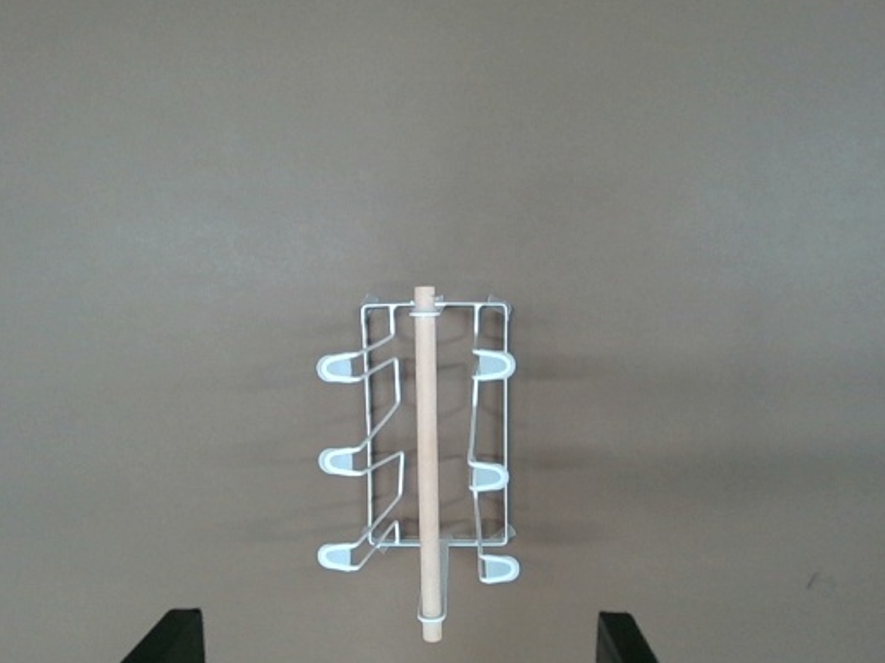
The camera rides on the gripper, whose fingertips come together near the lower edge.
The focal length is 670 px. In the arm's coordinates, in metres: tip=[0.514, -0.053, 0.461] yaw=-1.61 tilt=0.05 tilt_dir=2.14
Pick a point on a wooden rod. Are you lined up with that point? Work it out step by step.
Wooden rod: pixel (423, 294)
Where the gripper would land: (451, 409)
Error right in the image ≈ -0.013 m
Error up in the image ≈ 0.100 m
Image right, in the arm's axes = (cos(yaw), sin(yaw)) = (cos(-1.61), sin(-1.61)) = (-0.039, -0.999)
Image up, in the arm's axes = (-sin(yaw), cos(yaw)) = (0.999, -0.039)
Move = error right * image right + error up * image up = -0.013 * (-0.039, -0.999) + 0.100 * (0.999, -0.039) = (0.100, 0.009) m
New position = tip + move = (0.514, -0.053) + (0.100, 0.009) = (0.614, -0.044) m
Length of the move = sqrt(0.100^2 + 0.009^2) = 0.100 m
Lined up (within 0.02 m)? 0.100 >= 0.02, so no
